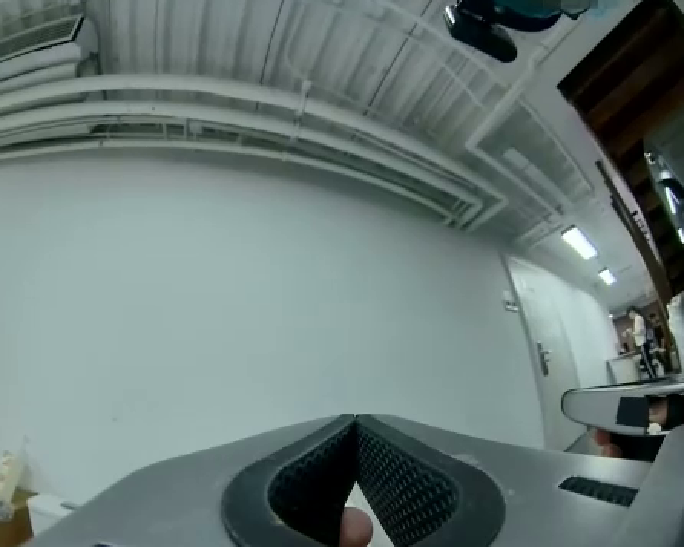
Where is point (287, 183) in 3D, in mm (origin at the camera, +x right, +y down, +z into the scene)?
(-358, -606, 1491)

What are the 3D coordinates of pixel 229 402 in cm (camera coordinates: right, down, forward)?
(-44.6, 49.4, 76.7)

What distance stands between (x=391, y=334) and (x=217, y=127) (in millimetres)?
1626

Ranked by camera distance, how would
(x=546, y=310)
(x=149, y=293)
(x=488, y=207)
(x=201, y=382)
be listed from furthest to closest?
(x=546, y=310)
(x=488, y=207)
(x=149, y=293)
(x=201, y=382)

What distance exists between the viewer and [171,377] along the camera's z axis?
0.728 meters

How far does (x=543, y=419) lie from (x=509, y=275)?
1.406 meters

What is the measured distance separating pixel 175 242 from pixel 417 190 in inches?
66.98

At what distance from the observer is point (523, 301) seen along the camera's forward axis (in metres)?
1.956

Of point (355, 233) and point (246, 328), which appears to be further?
point (355, 233)

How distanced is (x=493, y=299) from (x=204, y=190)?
7.375 ft

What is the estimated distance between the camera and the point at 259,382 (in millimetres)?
851

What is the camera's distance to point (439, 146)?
1.689 m

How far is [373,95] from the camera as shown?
137.9cm

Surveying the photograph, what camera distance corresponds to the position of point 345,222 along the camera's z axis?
149.8 cm

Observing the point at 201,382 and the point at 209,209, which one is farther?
the point at 209,209

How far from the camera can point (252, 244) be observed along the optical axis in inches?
45.92

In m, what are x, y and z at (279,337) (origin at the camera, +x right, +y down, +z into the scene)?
(-0.277, 0.283, 0.980)

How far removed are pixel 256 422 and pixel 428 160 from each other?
1.828 metres

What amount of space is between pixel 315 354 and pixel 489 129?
172.2 cm

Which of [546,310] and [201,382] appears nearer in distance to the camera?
[201,382]

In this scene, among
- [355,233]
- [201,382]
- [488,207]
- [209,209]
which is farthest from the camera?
[488,207]

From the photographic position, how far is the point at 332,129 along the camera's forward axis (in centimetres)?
138.7

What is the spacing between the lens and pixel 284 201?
55.12 inches
